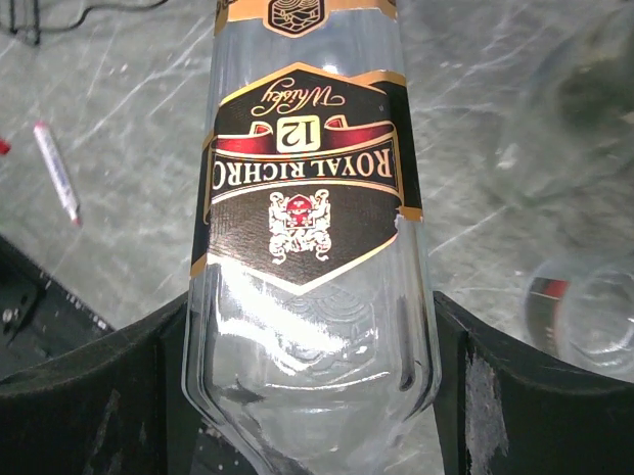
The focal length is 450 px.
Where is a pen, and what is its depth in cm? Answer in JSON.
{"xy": [52, 158], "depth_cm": 43.2}
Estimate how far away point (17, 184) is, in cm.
44.7
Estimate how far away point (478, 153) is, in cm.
35.8
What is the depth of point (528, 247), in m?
0.35
